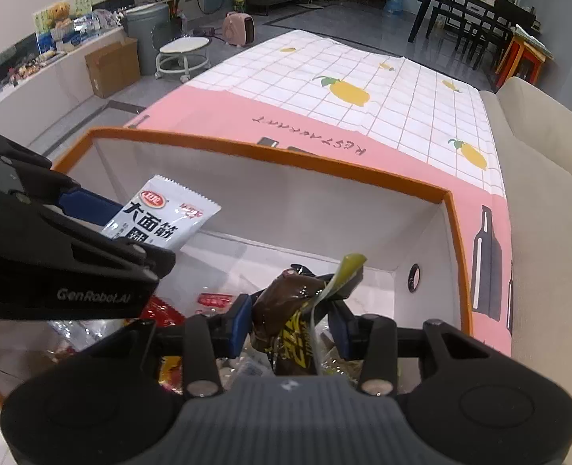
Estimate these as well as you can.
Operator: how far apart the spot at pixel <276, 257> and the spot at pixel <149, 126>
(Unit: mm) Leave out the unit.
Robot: 292
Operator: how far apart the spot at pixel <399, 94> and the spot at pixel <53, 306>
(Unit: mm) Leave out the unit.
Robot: 606
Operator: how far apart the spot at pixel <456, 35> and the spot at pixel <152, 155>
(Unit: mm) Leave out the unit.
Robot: 4498
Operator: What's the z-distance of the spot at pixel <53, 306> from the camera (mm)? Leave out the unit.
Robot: 66
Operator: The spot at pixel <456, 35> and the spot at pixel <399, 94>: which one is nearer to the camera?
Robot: spot at pixel <399, 94>
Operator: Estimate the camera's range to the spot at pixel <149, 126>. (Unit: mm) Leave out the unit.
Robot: 392
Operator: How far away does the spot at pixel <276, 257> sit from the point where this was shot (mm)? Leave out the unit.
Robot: 271
